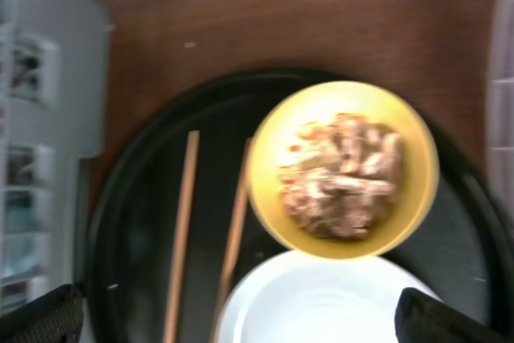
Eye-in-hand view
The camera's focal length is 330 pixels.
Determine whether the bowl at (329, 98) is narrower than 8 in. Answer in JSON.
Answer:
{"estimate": true}
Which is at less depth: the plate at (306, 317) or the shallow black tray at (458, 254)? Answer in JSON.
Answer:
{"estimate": "shallow black tray"}
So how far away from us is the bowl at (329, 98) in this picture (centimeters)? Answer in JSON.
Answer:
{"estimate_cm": 23.7}
